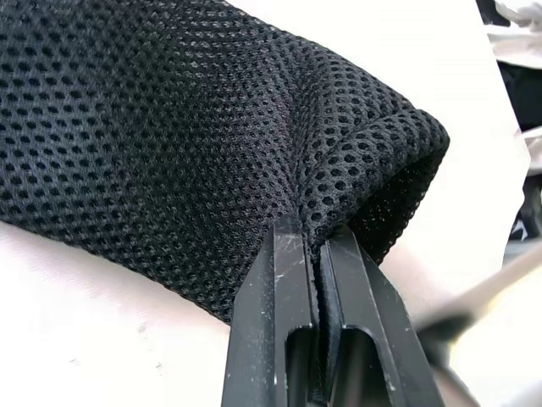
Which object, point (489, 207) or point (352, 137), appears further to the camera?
point (489, 207)

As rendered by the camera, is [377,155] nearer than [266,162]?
Yes

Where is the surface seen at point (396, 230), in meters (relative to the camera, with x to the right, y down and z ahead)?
(0.036, 0.007, 0.096)

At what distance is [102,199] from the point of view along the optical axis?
0.09 meters

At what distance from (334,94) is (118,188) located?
0.214 ft

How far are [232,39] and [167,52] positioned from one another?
2.4 centimetres

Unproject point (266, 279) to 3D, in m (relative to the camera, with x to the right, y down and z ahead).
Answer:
(-0.001, 0.014, 0.063)

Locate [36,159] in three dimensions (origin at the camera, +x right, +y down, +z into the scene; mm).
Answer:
(-64, -12, 90)

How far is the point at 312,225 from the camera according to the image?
69 mm

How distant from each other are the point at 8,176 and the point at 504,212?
0.43 m

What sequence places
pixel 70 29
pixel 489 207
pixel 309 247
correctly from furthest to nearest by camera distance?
1. pixel 489 207
2. pixel 70 29
3. pixel 309 247

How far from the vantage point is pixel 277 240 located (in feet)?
0.23

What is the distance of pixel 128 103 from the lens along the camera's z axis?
97mm

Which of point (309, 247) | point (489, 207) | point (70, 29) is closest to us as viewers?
point (309, 247)

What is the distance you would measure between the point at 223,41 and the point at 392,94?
0.06 m

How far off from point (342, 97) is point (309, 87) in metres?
0.02

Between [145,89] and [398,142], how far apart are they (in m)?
0.07

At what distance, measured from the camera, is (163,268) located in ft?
0.32

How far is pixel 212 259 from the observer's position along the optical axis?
10.3 centimetres

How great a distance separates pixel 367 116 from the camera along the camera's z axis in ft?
0.27

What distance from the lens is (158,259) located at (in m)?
0.10

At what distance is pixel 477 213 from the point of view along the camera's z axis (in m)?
0.32
